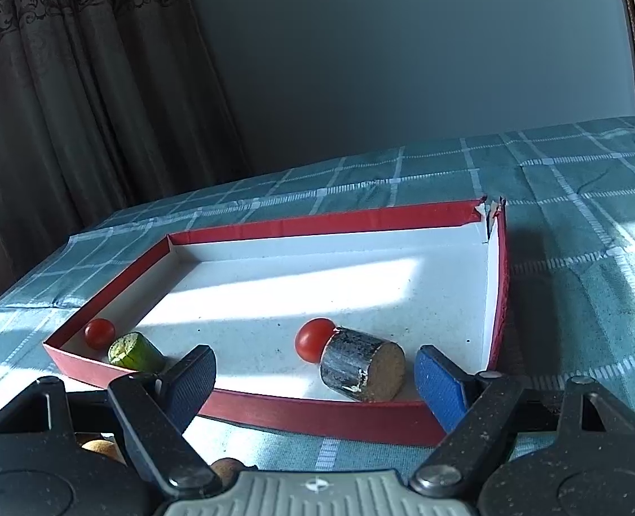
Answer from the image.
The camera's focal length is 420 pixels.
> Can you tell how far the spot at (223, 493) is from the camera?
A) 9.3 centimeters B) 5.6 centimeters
B
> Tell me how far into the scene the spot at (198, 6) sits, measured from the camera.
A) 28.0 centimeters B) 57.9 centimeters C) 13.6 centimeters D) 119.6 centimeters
D
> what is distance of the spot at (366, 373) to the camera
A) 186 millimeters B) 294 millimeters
A
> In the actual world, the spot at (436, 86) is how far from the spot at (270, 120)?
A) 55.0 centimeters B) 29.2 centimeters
A
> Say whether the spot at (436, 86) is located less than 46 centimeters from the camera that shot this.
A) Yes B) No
B
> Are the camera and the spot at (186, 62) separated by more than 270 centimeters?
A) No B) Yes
A
